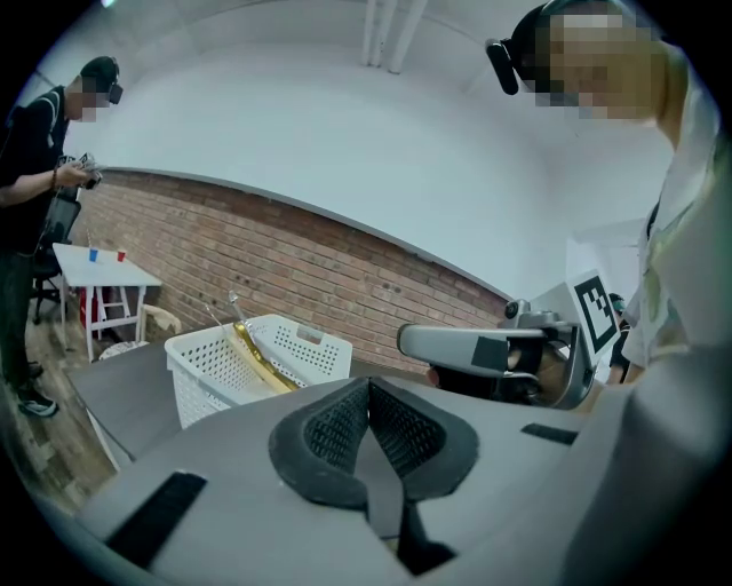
What depth does the camera see the spot at (395, 325) at? A rough figure will do.
0.96 m
In terms of distance from the camera, does the basket at (219, 367) exceed the spot at (403, 315)?
No
Tell me the distance from the viewpoint to the spot at (379, 191). A rough figure will do.
0.79 m
Does the spot at (318, 144) lie beyond 0.3 m of the camera?
Yes
What is the distance between the spot at (403, 315) and the spot at (379, 191), measured point to point? A rough figure will do.
0.68 m
